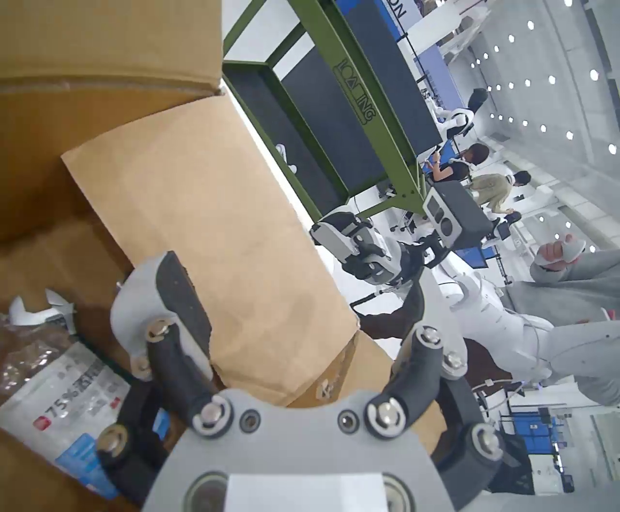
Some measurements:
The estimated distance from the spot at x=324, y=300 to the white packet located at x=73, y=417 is 19 cm.
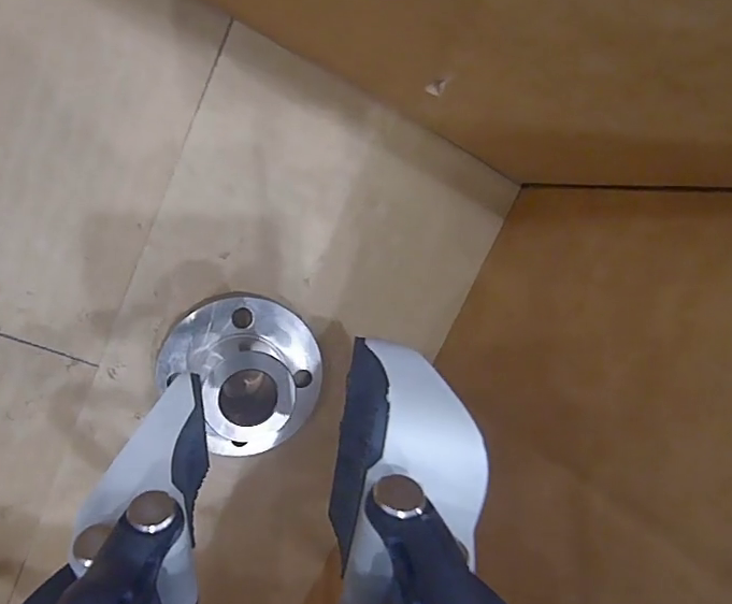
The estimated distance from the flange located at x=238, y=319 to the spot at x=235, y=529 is 8 cm.
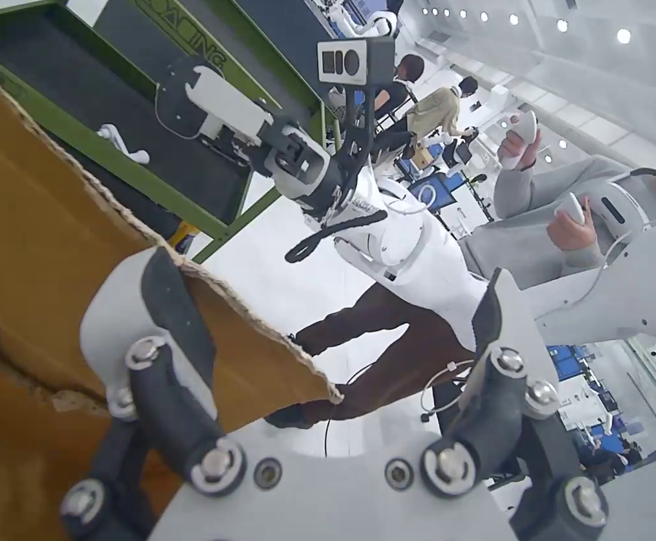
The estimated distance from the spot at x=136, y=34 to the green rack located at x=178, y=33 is 66 cm.
